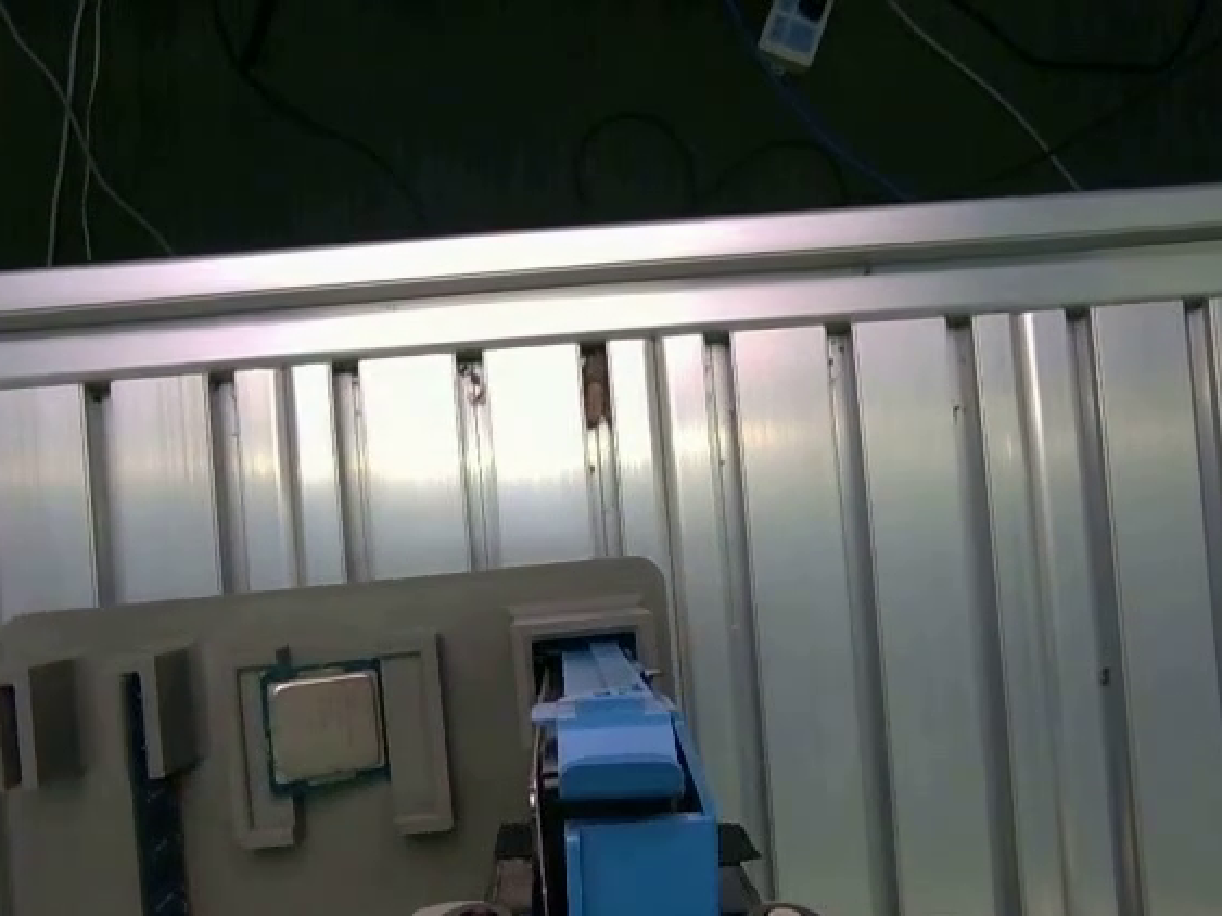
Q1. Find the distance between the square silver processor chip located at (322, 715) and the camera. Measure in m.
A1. I'd say 0.256 m.

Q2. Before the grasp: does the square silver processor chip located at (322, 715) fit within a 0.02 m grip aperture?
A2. no

